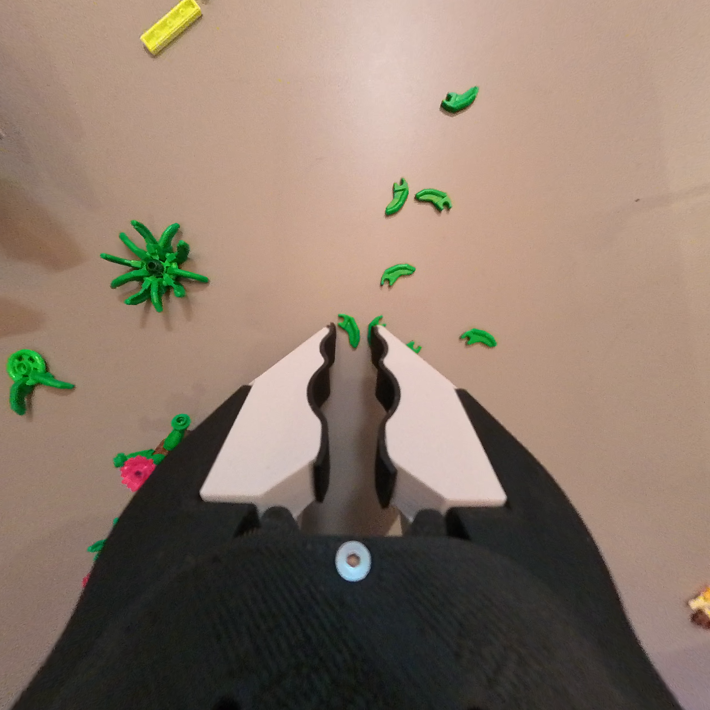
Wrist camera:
Of the spot at pixel x=386, y=397 and the spot at pixel x=173, y=339, which one is farther from the camera?
Answer: The spot at pixel x=173, y=339
Give me the direct distance from the spot at pixel x=614, y=1 to the spot at pixel x=173, y=339. Measure in cm.
Answer: Around 28.1cm
Work out how far the spot at pixel x=432, y=205 is from the camera's viewpoint. Measure in cm.
Answer: Around 15.5cm
Any idea how far the spot at pixel x=271, y=272 is from the spot at pixel x=432, y=205? Measure in cm.
Answer: Around 9.0cm
distance the spot at pixel x=570, y=128 and the spot at pixel x=386, y=397
Measure in cm.
Answer: Around 17.0cm
Quick one: depth of the spot at pixel x=570, y=128? Measure in cm.
Answer: Around 15.2cm
